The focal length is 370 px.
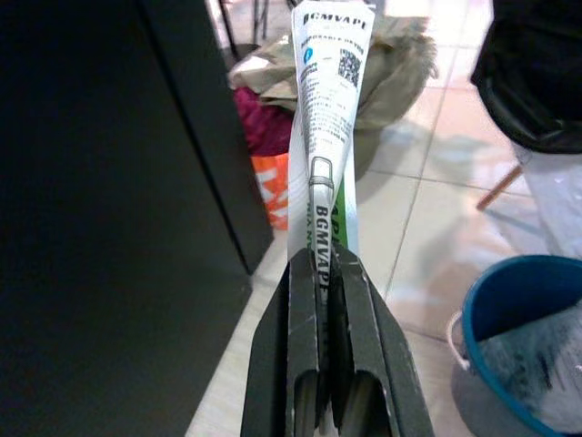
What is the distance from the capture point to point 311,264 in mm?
90

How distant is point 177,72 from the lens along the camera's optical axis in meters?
0.592

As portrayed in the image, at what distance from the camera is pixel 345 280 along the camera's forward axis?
0.266ft

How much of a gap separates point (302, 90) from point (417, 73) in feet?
3.752

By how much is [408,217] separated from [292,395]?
110.1cm

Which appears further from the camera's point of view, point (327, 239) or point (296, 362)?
point (327, 239)

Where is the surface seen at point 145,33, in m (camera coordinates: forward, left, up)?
(0.512, 0.203, 0.253)

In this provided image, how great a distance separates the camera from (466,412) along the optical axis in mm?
726

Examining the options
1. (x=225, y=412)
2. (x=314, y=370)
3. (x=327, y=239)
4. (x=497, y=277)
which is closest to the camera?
(x=314, y=370)

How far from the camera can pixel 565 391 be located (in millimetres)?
624

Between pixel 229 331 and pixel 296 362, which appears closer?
pixel 296 362

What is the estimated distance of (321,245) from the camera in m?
0.095

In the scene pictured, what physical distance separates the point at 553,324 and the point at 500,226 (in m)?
0.421

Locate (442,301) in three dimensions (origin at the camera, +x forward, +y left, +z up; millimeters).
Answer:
(921, -366, -205)

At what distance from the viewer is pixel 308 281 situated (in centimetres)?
8.2

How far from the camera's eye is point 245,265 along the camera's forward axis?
987 millimetres

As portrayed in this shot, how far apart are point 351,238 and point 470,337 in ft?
1.804

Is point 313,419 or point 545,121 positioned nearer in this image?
point 313,419

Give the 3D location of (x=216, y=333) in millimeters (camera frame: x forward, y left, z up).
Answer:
(866, 177, -266)

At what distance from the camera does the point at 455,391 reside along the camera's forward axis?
0.762m

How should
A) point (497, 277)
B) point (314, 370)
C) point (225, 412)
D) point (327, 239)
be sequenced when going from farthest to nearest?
1. point (225, 412)
2. point (497, 277)
3. point (327, 239)
4. point (314, 370)
